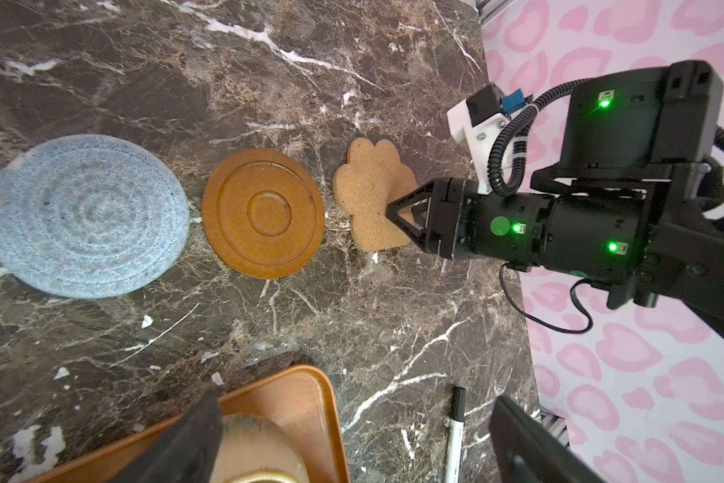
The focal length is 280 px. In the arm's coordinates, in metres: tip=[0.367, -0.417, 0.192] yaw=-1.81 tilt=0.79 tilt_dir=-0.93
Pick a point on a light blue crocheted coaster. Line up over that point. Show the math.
Light blue crocheted coaster: pixel (88, 215)
Going straight down, the gripper lands at: (238, 336)
Error right in the picture: about -0.101 m
Error up in the picture: about 0.086 m
Picture right, in the arm's axes = (cos(yaw), sin(yaw)) = (cos(-1.81), sin(-1.81)) = (-0.237, -0.972)
Picture up, in the arm's axes = (-sin(yaw), cos(yaw)) = (0.972, -0.237)
Move = error right * picture right + error up * picture up = -0.101 * (-0.237, -0.972) + 0.086 * (0.972, -0.237) = (0.108, 0.078) m
Goal = tip + move = (0.367, -0.417) + (0.108, 0.078) = (0.475, -0.339) m
Distance to move = sqrt(0.108^2 + 0.078^2) = 0.133 m
Already lined up (within 0.02 m)? 0.133 >= 0.02, so no
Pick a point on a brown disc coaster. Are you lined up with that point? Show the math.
Brown disc coaster: pixel (262, 213)
Going straight down, the gripper lands at: (238, 336)
Error right in the picture: about 0.015 m
Error up in the picture: about 0.102 m
Picture right, in the arm's axes = (cos(yaw), sin(yaw)) = (cos(-1.81), sin(-1.81)) = (-0.237, -0.972)
Picture up, in the arm's axes = (-sin(yaw), cos(yaw)) = (0.972, -0.237)
Move = error right * picture right + error up * picture up = 0.015 * (-0.237, -0.972) + 0.102 * (0.972, -0.237) = (0.096, -0.039) m
Goal = tip + move = (0.367, -0.417) + (0.096, -0.039) = (0.463, -0.456) m
Distance to move = sqrt(0.096^2 + (-0.039)^2) = 0.104 m
Lined up (within 0.02 m)? 0.104 >= 0.02, so no
